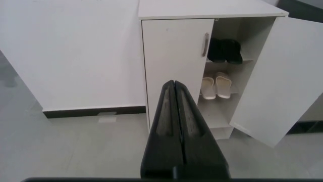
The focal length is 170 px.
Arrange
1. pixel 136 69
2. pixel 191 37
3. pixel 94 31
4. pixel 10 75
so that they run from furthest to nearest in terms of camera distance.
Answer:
1. pixel 10 75
2. pixel 136 69
3. pixel 94 31
4. pixel 191 37

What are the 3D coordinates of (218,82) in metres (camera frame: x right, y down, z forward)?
(0.356, -0.070, 1.024)

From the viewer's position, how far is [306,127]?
3.986ft

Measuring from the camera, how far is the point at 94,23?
875 mm

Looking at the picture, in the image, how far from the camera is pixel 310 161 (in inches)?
43.94

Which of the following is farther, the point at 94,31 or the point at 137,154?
the point at 137,154

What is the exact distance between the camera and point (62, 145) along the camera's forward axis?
1152mm

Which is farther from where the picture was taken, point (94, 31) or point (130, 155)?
point (130, 155)

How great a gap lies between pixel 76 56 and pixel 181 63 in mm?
656

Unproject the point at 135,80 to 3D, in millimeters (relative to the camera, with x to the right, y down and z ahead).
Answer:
(-182, -93, 1160)

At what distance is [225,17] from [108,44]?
649 mm

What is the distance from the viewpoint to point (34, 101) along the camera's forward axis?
144.9cm

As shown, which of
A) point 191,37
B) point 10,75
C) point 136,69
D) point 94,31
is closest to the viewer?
point 191,37

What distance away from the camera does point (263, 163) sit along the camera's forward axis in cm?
109.6

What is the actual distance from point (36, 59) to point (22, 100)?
73.9cm

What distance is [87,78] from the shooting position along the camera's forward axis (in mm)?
1111

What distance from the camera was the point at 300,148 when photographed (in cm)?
118.2

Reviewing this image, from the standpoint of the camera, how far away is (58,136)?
3.953 ft

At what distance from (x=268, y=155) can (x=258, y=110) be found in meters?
0.434

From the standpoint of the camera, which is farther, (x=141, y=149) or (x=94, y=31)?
(x=141, y=149)

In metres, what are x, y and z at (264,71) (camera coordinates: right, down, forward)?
(0.515, -0.112, 0.821)

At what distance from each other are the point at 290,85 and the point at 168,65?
590 mm

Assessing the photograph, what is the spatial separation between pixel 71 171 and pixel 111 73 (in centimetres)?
67.0
